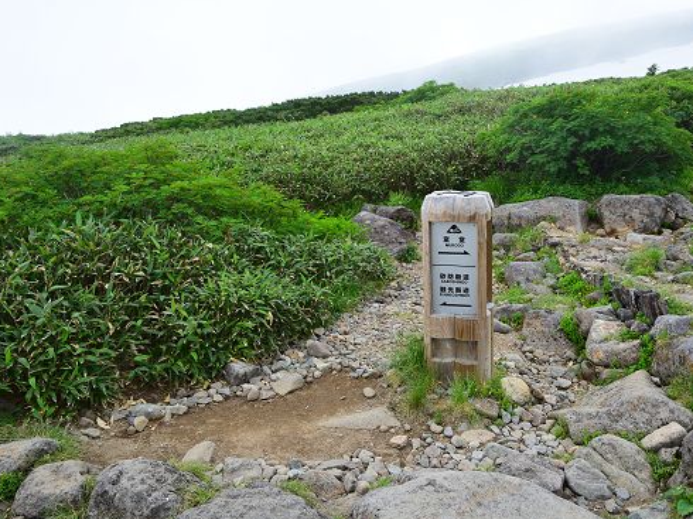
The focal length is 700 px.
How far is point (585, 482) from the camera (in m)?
4.30
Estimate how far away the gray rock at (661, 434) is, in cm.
468.4
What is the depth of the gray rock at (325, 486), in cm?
438.7
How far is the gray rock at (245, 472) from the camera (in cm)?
463.7
